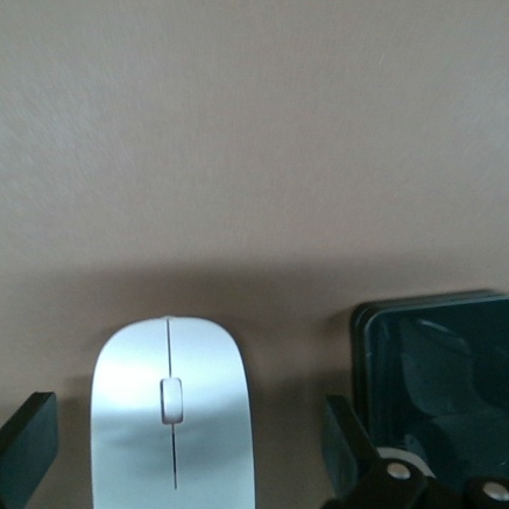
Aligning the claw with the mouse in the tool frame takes 0.2 inches left and 0.6 inches down.
